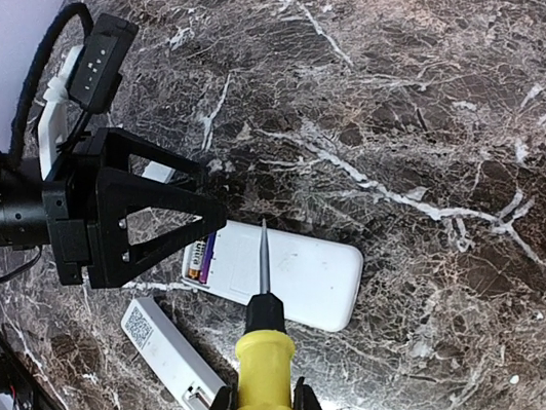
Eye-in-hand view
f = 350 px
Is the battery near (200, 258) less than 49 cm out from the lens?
Yes.

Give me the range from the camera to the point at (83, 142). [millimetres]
198 mm.

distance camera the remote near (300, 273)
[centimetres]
21.3 cm.

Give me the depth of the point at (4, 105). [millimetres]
497 mm.

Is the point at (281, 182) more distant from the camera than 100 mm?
Yes.

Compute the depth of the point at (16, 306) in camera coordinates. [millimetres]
416 mm.

